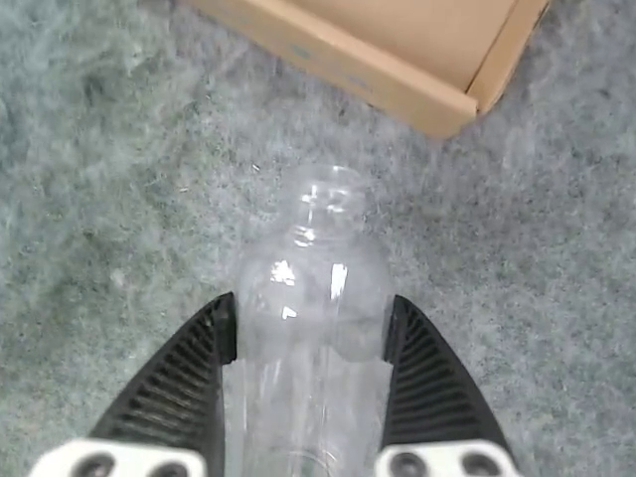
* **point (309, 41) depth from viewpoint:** 0.15 m
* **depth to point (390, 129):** 0.19 m
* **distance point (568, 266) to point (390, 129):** 0.10 m
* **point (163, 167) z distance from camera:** 0.20 m
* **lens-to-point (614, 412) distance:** 0.19 m
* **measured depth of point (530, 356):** 0.19 m
